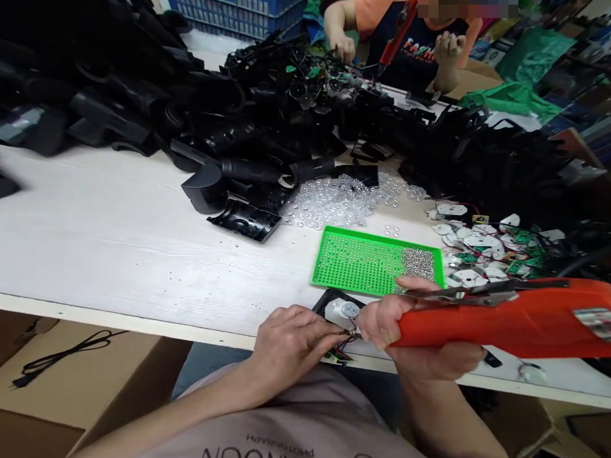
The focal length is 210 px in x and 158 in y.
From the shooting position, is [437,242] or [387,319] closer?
[387,319]

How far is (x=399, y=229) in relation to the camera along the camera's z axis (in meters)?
0.476

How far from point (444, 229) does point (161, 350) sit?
68.9cm

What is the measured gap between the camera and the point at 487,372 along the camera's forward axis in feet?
1.086

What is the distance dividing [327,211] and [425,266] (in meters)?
0.249

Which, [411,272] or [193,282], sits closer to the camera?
[193,282]

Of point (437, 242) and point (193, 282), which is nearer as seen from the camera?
point (193, 282)

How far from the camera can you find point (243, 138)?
1.426 ft

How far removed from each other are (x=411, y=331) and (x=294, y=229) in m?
0.313

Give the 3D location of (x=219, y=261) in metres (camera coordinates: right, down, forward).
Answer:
(-0.148, 0.076, 0.374)

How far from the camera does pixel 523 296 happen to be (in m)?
0.104

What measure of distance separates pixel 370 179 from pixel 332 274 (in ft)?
1.097

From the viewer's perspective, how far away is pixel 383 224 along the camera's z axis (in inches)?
18.80

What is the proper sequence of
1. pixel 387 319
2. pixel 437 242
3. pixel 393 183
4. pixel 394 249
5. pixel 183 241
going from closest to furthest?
pixel 387 319, pixel 183 241, pixel 394 249, pixel 437 242, pixel 393 183

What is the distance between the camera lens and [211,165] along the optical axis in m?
0.352

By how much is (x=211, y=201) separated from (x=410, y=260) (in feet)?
1.342

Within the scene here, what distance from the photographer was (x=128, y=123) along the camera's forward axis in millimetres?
429

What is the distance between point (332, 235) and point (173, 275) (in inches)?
11.32

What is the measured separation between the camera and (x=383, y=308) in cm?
17.7

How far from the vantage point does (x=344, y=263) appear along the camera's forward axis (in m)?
0.394

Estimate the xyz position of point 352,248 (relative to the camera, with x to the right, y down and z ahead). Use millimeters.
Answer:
(95, 51, 414)

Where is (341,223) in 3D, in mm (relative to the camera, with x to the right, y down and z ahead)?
(76, -15, 429)

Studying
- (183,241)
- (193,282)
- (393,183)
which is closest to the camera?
(193,282)
